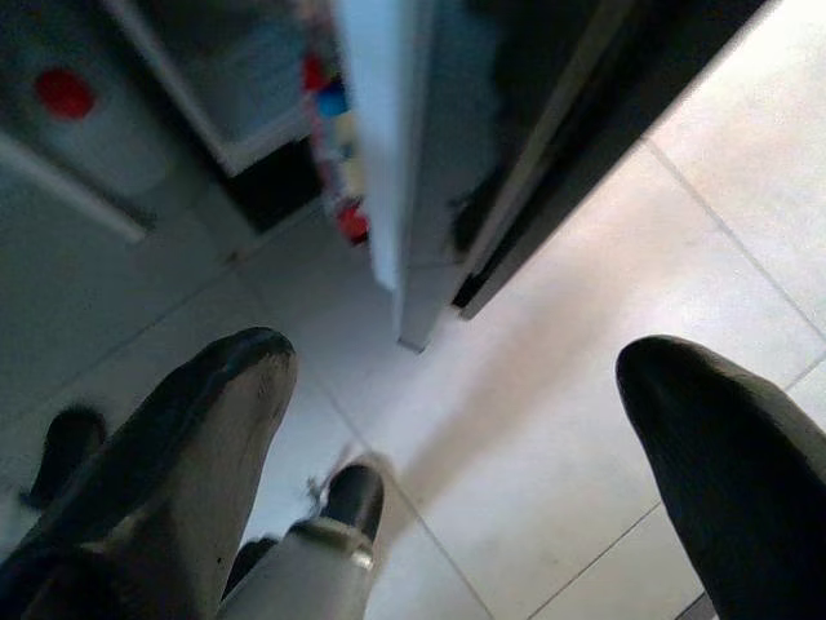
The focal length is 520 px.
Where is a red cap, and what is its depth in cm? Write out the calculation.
Position in the image: (65, 93)
Endpoints: (48, 110), (80, 78)
Size in pixels = √((80 - 48)² + (110 - 78)²) = 45 px
Physical size ≈ 4.2 cm
Depth = focal length × physical size / size in pixels = 520 × 4.2 / 45 = 48.5 cm
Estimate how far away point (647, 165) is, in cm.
74.0
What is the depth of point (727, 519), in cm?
7.2
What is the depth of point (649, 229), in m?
0.73
